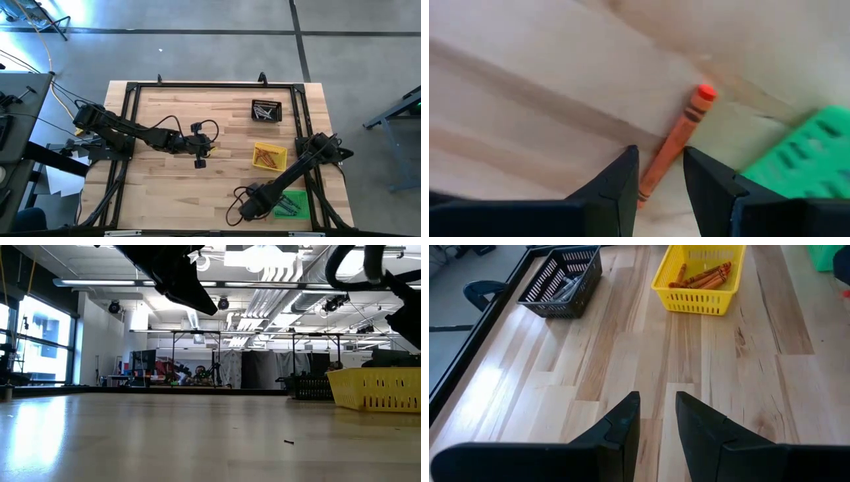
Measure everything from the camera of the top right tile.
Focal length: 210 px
For the arm to point straight at the orange-red crayon located at (673, 145), its up/down shift in the gripper's own frame is 0.006 m up.
From the hand's current position, the green tray located at (798, 158) is to the right.
The left-right offset of the orange-red crayon located at (673, 145) with respect to the end effector is 0.004 m to the right.
